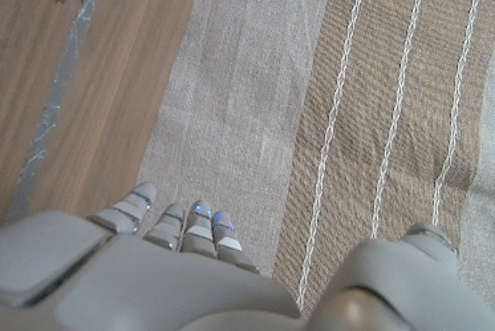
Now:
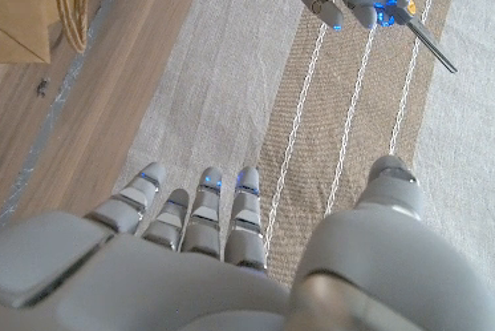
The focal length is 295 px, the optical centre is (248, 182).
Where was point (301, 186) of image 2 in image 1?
[353, 136]
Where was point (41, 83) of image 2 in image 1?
out of view
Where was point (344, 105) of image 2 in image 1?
[399, 38]
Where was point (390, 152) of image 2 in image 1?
[456, 88]
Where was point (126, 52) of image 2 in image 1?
out of view
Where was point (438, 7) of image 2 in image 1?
out of view
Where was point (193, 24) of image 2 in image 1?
out of view
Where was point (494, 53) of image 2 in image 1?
out of view
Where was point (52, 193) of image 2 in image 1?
[84, 143]
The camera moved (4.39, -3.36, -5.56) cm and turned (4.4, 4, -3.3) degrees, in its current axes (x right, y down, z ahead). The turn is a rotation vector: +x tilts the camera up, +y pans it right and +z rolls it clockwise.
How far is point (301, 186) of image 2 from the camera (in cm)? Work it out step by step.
Match in image 1: (353, 136)
Lens distortion: small
Without the rotation = (353, 136) rotated by (-4.4, -4, 3.3) degrees = (331, 165)
Shift in x = 331 − 301 = 30 px
Pixels from centre = 331 − 248 = 83 px
Depth = (focal length × move right − pixels from centre × move ahead) ÷ shift = (295 × 4.39 − 83 × (-5.56)) ÷ 30 = (1295.05 − (-461.48)) ÷ 30 = 1756.53 ÷ 30 = 58.6 cm
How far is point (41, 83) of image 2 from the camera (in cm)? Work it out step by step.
Match in image 1: out of view, so can't triangulate
Depth ≈ 24.3 cm
